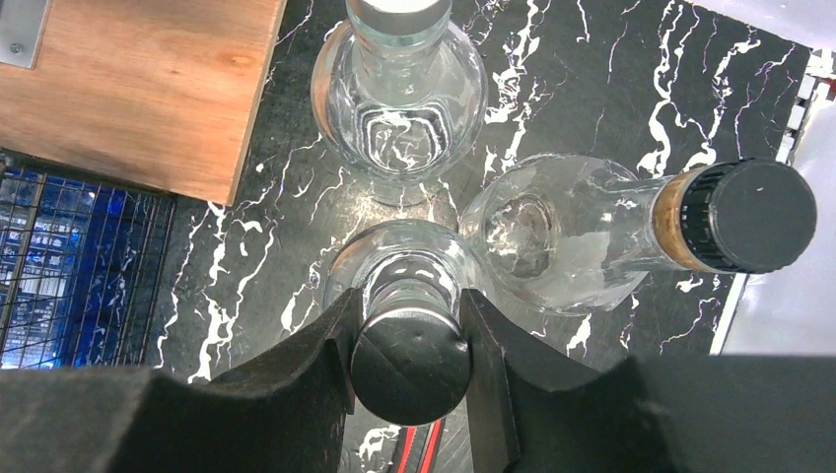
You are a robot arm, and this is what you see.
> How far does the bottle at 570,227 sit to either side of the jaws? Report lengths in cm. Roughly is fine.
Right by 6 cm.
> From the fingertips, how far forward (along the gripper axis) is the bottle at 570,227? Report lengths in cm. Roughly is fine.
3 cm.
